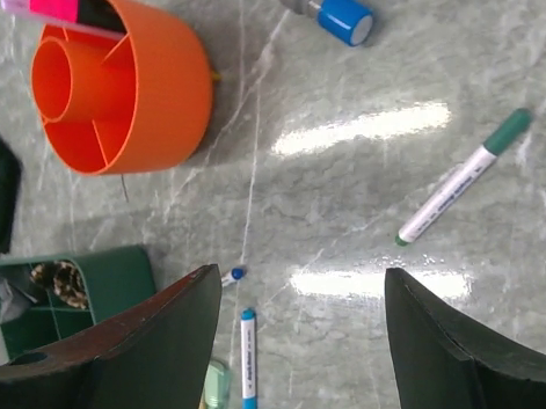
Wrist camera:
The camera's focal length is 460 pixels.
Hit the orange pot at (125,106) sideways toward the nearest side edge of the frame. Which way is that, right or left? left
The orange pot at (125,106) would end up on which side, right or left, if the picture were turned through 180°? right
